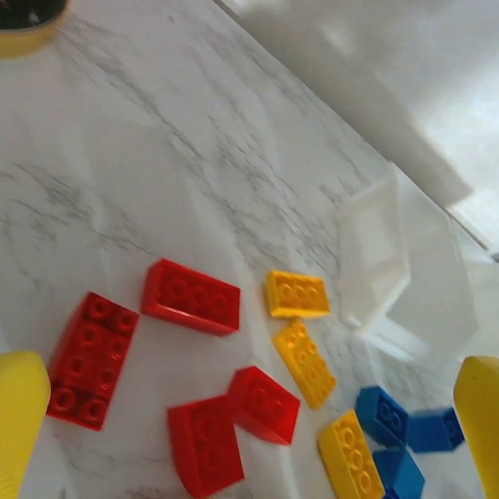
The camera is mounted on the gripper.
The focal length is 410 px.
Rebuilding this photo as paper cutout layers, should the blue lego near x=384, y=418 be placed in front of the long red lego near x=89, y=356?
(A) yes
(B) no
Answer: (B) no
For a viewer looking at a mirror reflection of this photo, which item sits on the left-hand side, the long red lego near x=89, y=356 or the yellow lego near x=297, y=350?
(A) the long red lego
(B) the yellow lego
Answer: (B) the yellow lego
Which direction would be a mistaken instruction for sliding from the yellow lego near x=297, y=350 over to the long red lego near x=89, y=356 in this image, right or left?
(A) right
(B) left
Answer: (A) right
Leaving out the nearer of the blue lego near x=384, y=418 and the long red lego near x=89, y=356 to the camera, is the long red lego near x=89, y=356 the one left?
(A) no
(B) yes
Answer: (A) no
